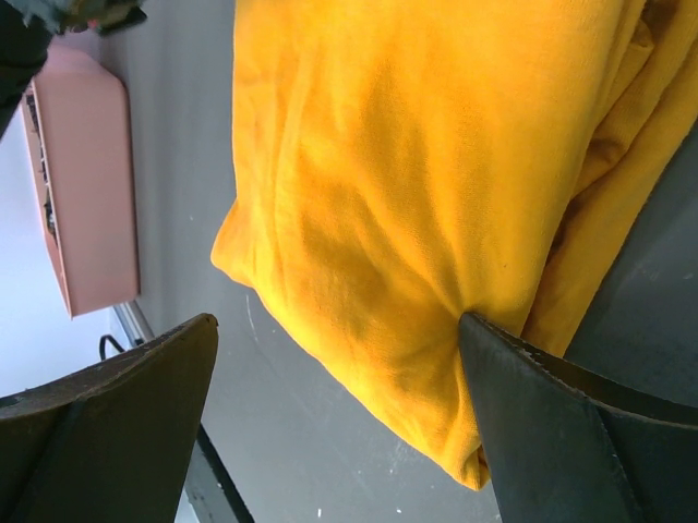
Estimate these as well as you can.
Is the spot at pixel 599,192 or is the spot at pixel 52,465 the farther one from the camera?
spot at pixel 599,192
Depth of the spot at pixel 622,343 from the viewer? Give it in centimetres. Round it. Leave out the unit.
12
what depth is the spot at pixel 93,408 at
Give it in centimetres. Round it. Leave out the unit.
7
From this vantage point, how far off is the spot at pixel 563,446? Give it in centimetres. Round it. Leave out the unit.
8
